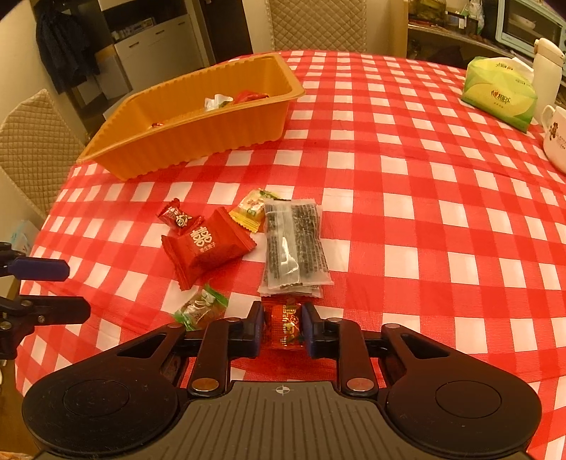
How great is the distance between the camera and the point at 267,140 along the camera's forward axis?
289 mm

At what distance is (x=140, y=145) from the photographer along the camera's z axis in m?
0.249

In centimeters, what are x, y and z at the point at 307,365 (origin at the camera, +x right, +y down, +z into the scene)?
(1.6, 7.5, 15.4)

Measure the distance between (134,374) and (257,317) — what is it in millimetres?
62

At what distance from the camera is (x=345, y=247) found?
20.3cm

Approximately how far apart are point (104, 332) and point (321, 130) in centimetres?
31.5

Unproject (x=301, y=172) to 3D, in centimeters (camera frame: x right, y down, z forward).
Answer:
(2.0, -7.3, 25.6)

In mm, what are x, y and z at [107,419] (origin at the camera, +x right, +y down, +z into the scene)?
(-37, 37, 38)

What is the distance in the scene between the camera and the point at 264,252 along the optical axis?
0.692 feet

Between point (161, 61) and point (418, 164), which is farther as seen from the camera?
point (161, 61)

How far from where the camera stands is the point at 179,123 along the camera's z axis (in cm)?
22.7

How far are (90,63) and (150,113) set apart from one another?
2101 millimetres

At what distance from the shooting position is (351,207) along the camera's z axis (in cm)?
22.4

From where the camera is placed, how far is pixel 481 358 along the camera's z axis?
0.436ft

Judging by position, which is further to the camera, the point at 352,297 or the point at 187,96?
the point at 187,96

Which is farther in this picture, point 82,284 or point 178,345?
point 82,284

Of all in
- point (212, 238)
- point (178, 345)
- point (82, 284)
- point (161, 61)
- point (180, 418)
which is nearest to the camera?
point (180, 418)

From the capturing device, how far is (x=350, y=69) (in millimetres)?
423

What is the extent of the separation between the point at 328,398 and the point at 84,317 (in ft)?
0.531

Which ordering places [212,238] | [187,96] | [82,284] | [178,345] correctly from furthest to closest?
1. [187,96]
2. [82,284]
3. [212,238]
4. [178,345]

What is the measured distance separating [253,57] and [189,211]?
0.288 m

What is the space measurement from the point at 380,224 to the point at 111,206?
0.304 m

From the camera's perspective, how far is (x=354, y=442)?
3.9 cm
